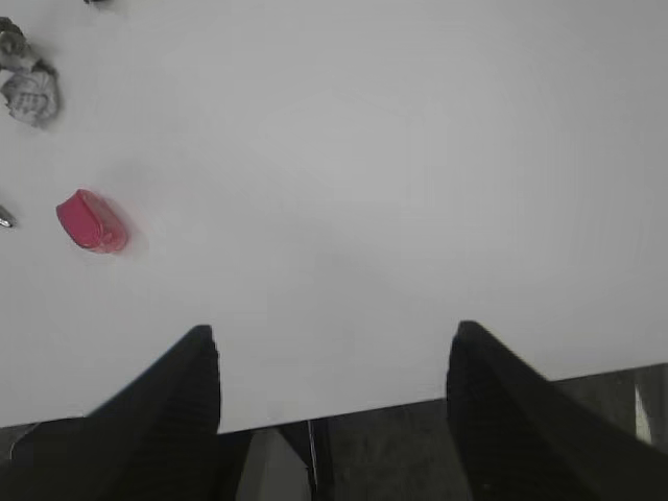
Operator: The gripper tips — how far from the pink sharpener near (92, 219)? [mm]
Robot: 221 mm
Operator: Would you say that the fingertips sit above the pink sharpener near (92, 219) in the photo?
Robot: no
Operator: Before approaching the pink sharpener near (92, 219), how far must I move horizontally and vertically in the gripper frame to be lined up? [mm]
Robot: 132 mm left and 42 mm down
